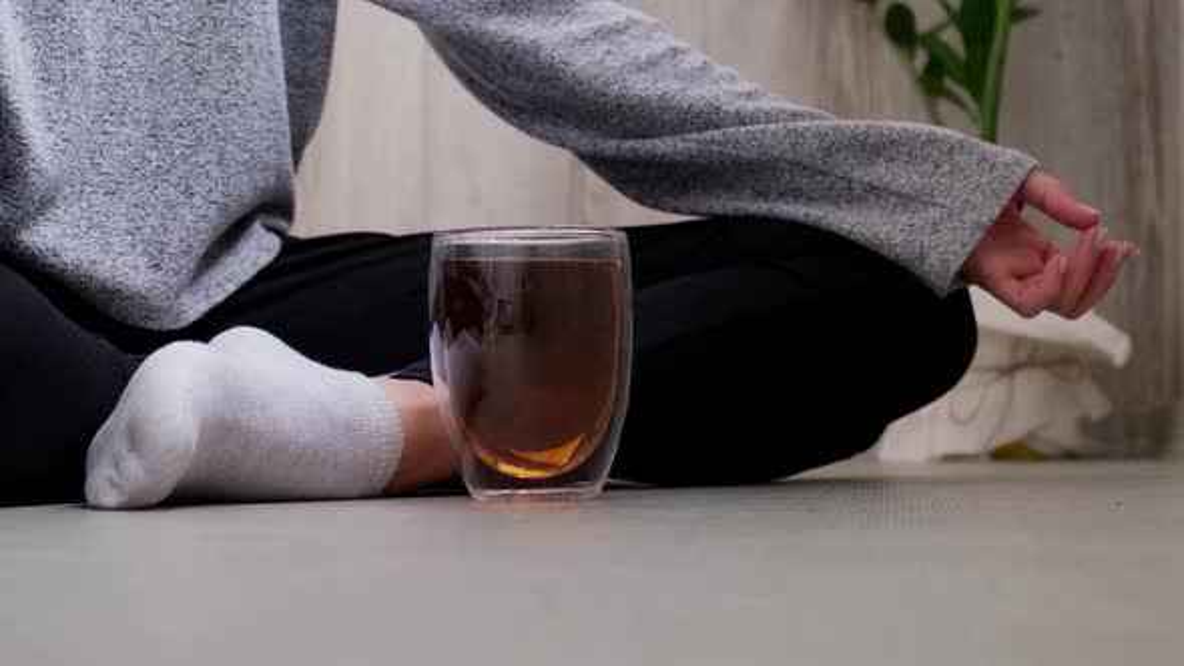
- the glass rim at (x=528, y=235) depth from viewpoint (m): 1.20
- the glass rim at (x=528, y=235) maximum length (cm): 9
